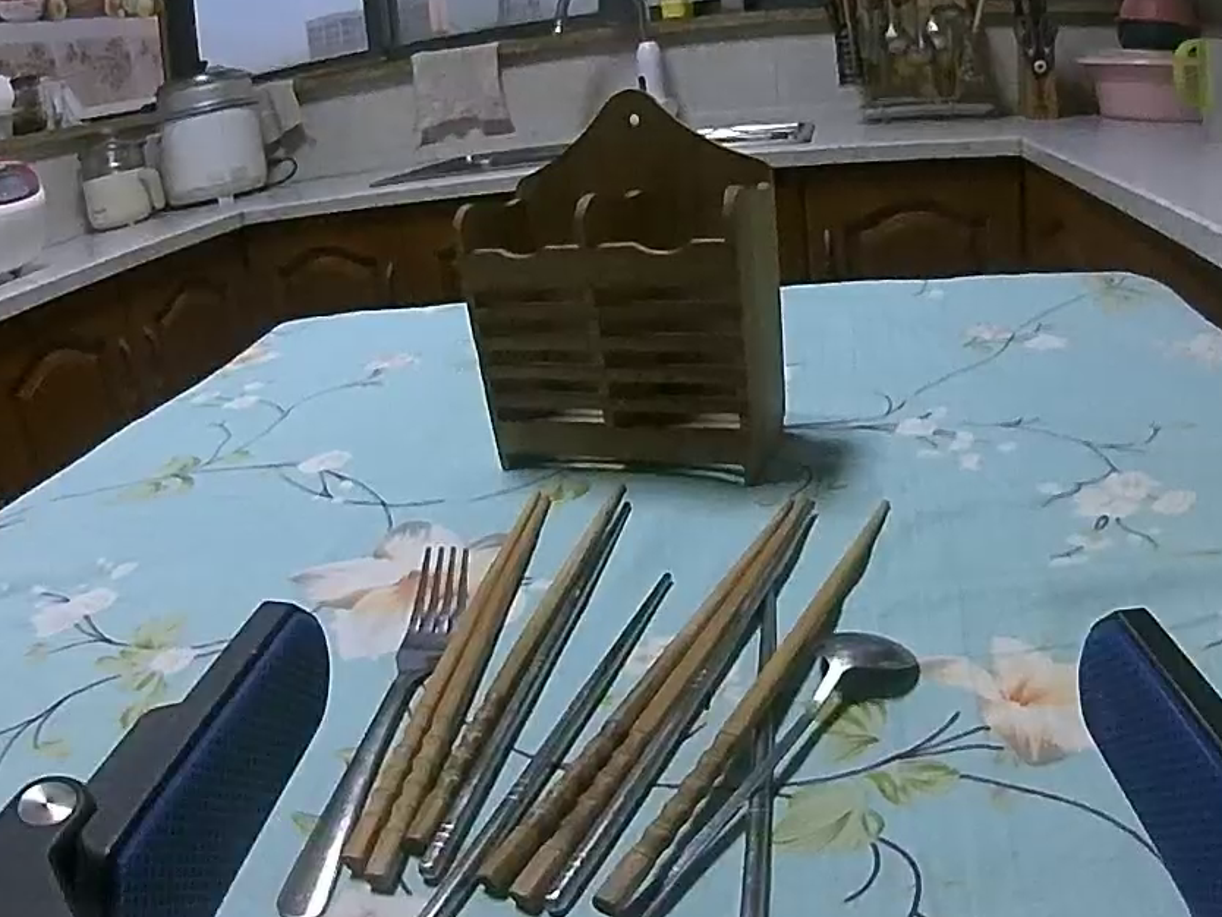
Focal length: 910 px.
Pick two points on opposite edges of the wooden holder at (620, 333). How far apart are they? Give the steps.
True size ≈ 19.5 cm
Edges: (611, 96), (627, 470)
Size in the image = √((627 − 611)² + (470 − 96)²) = 374 px
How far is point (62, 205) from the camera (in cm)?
166.6
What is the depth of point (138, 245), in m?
1.35
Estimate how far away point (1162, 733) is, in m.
0.08
